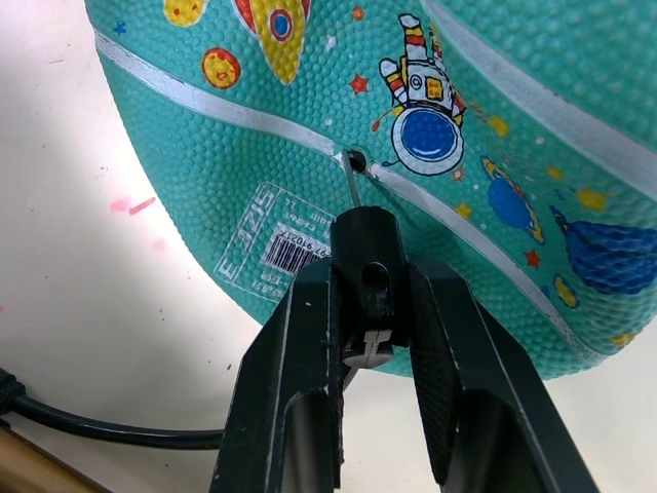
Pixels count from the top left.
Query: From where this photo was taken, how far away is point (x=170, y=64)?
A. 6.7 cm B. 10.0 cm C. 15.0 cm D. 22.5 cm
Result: B. 10.0 cm
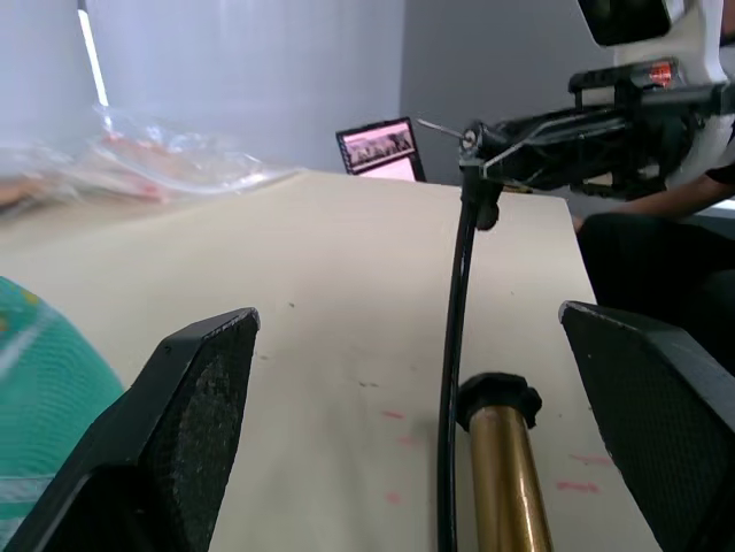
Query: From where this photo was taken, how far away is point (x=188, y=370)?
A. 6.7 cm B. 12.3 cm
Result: A. 6.7 cm
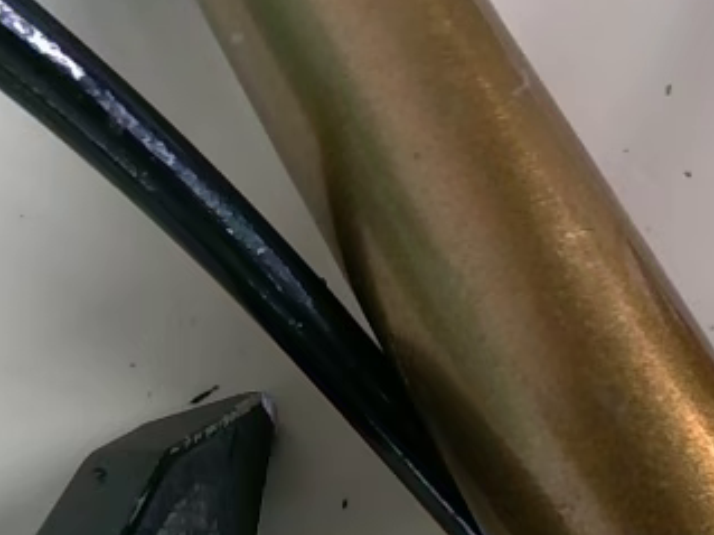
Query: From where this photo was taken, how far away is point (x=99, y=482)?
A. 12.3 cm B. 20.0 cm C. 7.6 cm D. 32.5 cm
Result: C. 7.6 cm
